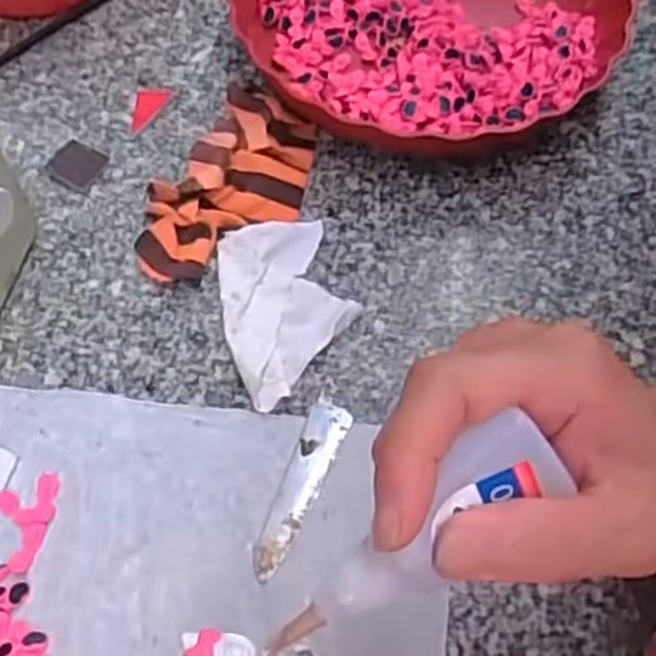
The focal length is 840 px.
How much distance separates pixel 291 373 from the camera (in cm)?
44.3

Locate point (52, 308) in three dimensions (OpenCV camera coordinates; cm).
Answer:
(-15.3, -1.1, 46.4)

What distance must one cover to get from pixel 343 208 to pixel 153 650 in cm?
26.5

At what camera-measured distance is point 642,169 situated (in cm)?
51.8

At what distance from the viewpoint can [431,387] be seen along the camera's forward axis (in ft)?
0.662

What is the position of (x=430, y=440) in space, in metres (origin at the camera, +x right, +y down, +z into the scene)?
(0.025, 0.027, 0.201)

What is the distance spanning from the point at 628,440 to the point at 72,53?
0.473 m

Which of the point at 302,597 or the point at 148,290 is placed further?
the point at 148,290

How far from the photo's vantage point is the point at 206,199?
0.488m

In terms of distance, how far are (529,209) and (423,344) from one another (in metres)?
0.114

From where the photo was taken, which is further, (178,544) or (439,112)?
(439,112)

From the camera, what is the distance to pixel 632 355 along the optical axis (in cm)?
45.5

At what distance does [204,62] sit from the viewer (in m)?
0.558

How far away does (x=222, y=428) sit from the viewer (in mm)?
428

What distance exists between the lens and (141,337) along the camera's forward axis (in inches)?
17.96

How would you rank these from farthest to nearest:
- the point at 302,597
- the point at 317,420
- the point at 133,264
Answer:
the point at 133,264 > the point at 317,420 > the point at 302,597

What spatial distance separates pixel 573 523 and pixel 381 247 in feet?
0.985

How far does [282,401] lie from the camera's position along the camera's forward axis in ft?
1.432

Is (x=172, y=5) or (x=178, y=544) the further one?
(x=172, y=5)

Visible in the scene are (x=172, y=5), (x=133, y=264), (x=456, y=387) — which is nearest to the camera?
(x=456, y=387)

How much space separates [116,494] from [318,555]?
0.343ft

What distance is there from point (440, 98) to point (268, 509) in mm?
260

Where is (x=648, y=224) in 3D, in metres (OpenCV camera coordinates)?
(0.188, -0.061, 0.497)
